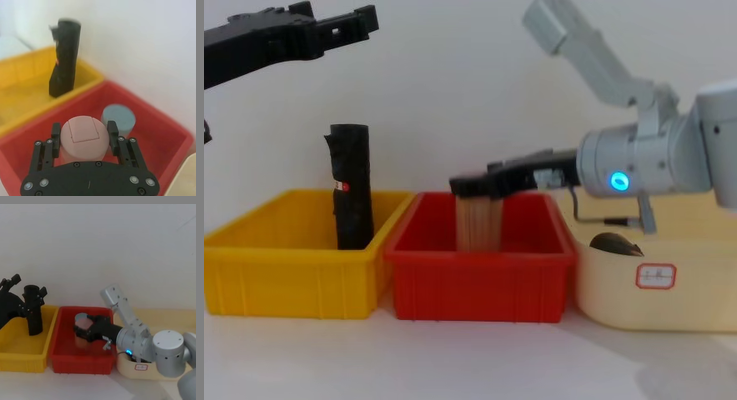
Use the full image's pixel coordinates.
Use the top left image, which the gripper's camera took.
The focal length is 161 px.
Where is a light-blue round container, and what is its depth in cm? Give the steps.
Pixel: (118, 117)
Edges: (104, 108), (133, 127)
Size in pixels = sqrt((133 - 104)^2 + (127 - 108)^2) = 35 px
True size ≈ 4.9 cm
Distance = focal length * true size / size in pixels = 161 * 4.9 / 35 = 22.5 cm
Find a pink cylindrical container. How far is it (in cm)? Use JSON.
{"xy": [83, 137], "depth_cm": 15.6}
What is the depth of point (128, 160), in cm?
12.8
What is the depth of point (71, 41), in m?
0.274
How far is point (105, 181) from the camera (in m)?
0.099
